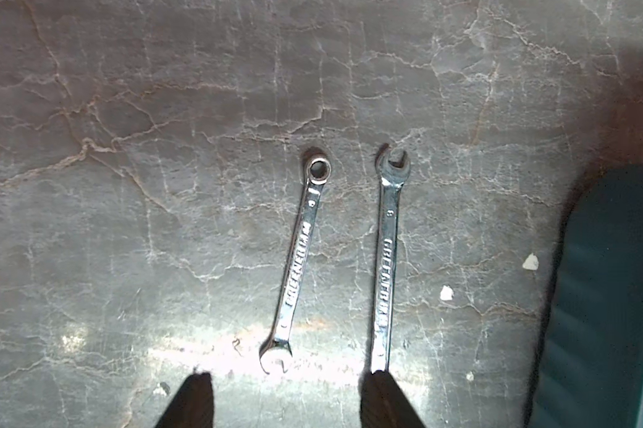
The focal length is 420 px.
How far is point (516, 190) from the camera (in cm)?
21.4
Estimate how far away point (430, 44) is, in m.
0.204
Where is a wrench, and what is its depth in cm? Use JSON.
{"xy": [277, 348], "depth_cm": 19.9}
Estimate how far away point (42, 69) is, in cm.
18.0
